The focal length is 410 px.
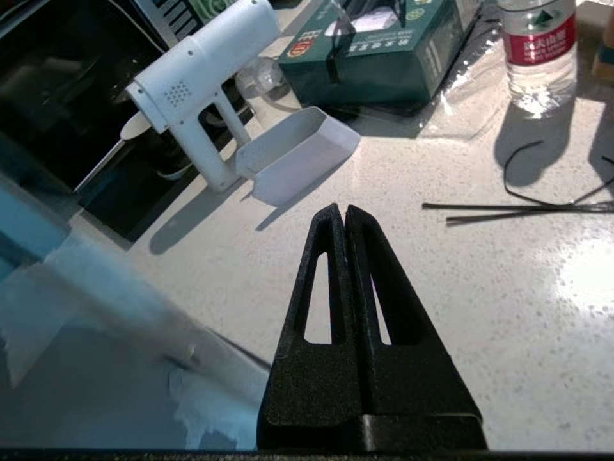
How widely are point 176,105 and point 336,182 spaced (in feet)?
0.769

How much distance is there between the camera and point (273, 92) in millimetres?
653

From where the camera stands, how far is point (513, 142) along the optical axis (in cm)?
44.1

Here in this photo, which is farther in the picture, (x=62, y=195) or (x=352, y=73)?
(x=62, y=195)

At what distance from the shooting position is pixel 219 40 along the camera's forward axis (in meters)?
0.537

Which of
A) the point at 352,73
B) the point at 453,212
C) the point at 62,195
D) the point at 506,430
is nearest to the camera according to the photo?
the point at 506,430

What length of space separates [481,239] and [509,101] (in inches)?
7.86

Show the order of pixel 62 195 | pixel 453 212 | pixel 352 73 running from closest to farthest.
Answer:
pixel 453 212, pixel 352 73, pixel 62 195

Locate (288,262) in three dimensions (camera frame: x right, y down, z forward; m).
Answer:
(-0.021, 0.036, 0.468)

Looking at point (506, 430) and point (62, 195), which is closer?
point (506, 430)

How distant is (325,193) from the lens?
0.523 m

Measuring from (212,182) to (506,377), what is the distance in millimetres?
477

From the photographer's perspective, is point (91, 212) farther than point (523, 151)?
Yes

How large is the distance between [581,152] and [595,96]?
0.273 ft

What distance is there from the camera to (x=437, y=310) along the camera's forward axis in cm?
35.5

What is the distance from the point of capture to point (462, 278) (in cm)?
36.6

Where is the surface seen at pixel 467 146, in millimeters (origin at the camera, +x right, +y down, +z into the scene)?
(182, -94, 465)

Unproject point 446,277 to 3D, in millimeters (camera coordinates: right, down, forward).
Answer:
(126, 43, 372)

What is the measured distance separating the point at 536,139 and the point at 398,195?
0.501 ft

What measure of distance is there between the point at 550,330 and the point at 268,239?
31.1 centimetres

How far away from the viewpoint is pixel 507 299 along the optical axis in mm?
336

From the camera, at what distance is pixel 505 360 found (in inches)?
12.11

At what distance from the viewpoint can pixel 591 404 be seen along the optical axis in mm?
269
